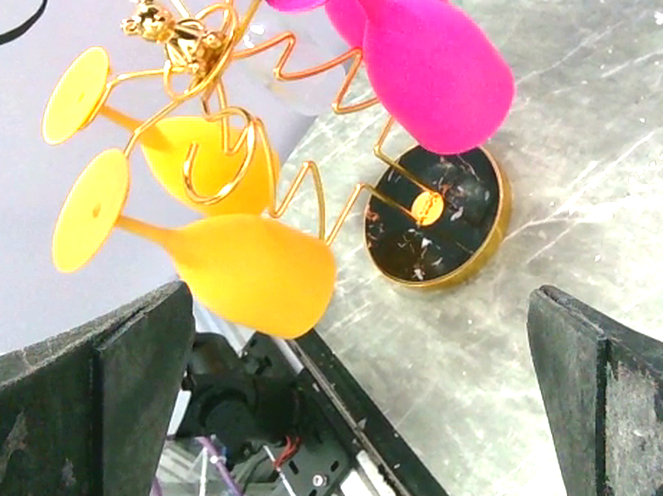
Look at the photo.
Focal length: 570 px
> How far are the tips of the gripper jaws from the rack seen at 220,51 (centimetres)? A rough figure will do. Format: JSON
{"estimate_cm": 24}
